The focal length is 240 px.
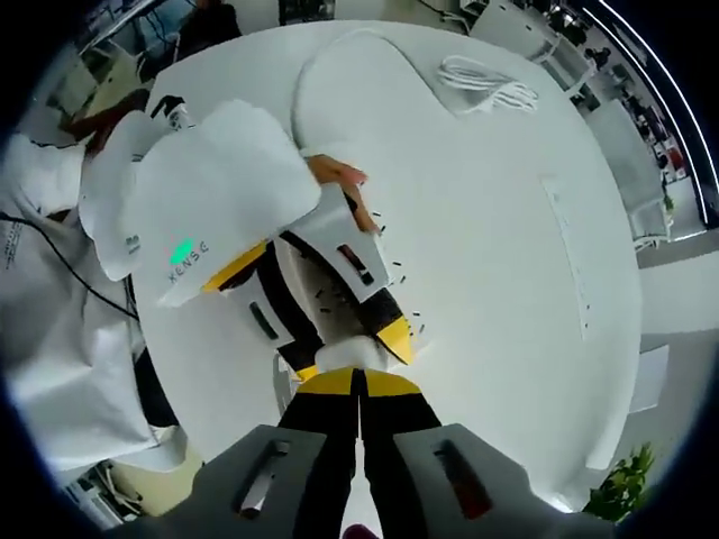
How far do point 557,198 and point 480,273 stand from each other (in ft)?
0.790

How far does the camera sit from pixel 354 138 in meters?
0.231

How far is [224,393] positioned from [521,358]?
33.5 centimetres

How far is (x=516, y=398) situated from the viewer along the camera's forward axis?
222 millimetres

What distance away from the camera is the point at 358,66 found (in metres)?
0.252

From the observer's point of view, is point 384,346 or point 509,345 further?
point 509,345

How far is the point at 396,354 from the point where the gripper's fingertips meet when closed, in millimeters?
24

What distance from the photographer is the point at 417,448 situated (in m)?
0.048

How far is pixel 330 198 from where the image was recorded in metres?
0.116

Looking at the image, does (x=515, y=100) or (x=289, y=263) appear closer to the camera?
(x=289, y=263)

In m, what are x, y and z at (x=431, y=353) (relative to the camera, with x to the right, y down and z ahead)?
(0.070, 0.083, 0.213)

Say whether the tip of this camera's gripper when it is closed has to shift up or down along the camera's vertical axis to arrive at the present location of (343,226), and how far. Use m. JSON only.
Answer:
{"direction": "up", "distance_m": 0.077}

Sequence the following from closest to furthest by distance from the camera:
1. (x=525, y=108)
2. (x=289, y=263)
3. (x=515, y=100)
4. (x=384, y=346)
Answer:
(x=384, y=346)
(x=289, y=263)
(x=515, y=100)
(x=525, y=108)

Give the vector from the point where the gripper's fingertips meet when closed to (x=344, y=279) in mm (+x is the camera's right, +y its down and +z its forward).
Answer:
(-20, -49, 3)

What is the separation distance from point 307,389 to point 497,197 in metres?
0.289

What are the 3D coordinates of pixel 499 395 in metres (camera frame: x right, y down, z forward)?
(0.167, 0.153, 0.219)

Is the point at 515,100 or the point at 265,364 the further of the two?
the point at 515,100

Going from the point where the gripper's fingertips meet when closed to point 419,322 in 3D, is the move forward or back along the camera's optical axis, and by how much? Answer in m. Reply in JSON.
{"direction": "forward", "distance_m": 0.087}

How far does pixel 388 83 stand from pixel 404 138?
107 mm

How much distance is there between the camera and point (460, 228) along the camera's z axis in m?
0.235

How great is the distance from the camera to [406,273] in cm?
21.8

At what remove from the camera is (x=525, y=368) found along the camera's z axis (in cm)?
22.9

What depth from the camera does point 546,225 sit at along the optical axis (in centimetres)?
26.5

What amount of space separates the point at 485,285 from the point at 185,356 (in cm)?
31.9

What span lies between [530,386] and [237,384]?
1.148 feet

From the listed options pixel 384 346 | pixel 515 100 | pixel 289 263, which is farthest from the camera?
pixel 515 100

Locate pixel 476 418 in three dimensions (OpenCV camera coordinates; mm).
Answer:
(136, 175, 211)
